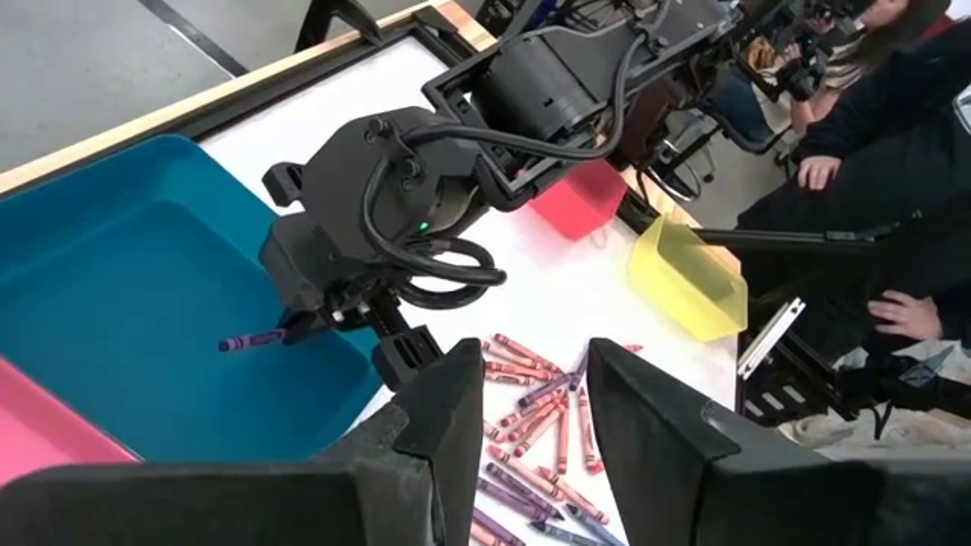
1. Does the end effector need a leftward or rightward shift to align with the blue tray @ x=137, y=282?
Left
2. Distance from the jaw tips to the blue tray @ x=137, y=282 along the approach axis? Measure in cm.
25.4 centimetres
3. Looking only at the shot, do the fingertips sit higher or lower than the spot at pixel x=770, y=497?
Higher
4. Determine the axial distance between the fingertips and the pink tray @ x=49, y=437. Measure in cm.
14.8 centimetres
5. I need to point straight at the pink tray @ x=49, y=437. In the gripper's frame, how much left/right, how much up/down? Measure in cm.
27.8 centimetres to the left, then 13.6 centimetres down
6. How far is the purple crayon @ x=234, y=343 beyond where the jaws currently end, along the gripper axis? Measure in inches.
9.9 inches
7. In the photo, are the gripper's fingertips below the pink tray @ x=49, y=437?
No
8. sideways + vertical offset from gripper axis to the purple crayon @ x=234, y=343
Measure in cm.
21.4 centimetres to the left, then 12.5 centimetres down
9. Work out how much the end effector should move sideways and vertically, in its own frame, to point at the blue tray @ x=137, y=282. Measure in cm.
28.2 centimetres to the left, then 7.5 centimetres down
